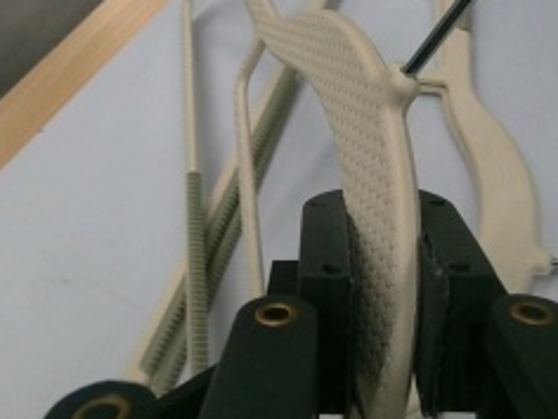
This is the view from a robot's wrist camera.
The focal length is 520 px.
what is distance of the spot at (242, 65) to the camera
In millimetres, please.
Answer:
~247 millimetres
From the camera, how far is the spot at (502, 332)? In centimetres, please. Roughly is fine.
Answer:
~6 centimetres
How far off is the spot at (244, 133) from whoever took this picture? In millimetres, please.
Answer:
~226 millimetres
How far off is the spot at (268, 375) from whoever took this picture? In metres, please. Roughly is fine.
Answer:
~0.06 metres
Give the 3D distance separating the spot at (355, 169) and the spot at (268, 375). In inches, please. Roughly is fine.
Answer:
~2 inches
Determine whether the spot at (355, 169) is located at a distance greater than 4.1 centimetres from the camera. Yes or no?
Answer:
yes
